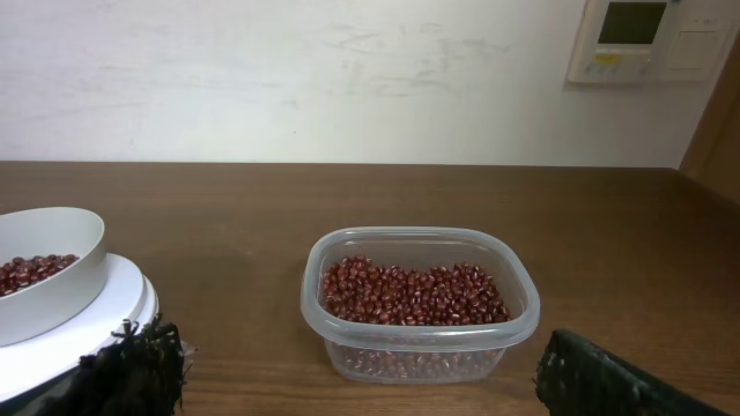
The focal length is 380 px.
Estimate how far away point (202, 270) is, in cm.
38.2
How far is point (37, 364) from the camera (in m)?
0.242
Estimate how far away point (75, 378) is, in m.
0.064
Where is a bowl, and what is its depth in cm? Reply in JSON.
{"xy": [389, 354], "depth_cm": 24.1}
